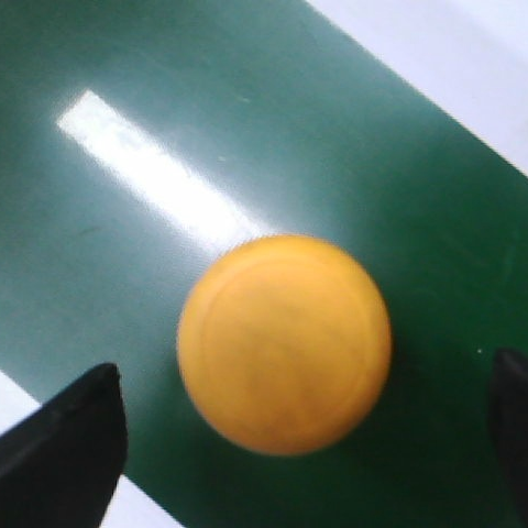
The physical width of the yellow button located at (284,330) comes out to 4.5 centimeters.
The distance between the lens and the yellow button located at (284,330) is 11.1 centimeters.
